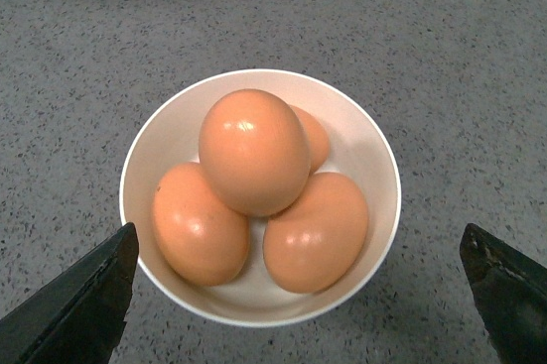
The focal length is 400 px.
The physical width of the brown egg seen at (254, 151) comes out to 4.0cm.
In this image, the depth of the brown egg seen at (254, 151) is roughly 13.7cm.
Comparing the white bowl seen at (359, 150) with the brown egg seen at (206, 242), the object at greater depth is the white bowl.
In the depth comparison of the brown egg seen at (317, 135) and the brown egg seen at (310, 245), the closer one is the brown egg seen at (310, 245).
